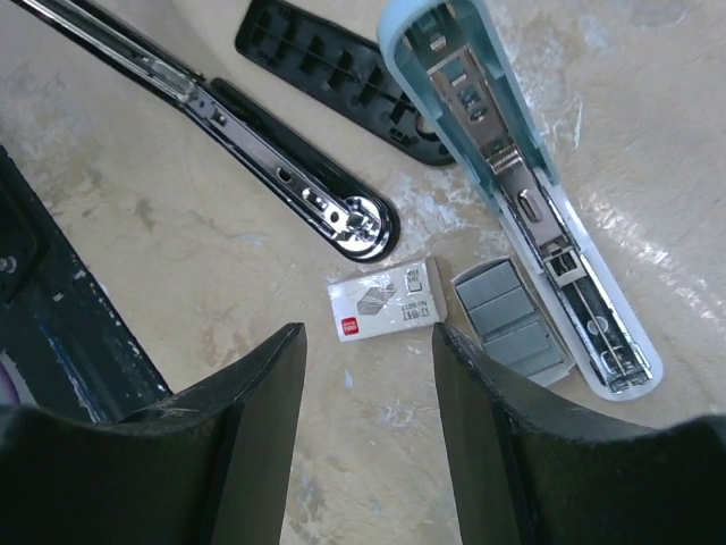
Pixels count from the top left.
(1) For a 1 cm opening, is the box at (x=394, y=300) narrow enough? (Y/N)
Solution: N
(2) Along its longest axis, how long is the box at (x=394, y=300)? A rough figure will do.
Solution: Approx. 6 cm
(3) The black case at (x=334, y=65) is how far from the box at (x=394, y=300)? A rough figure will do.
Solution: Approx. 13 cm
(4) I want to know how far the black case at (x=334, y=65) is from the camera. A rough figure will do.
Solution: Approx. 24 cm
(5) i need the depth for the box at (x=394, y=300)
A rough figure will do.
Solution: Approx. 22 cm
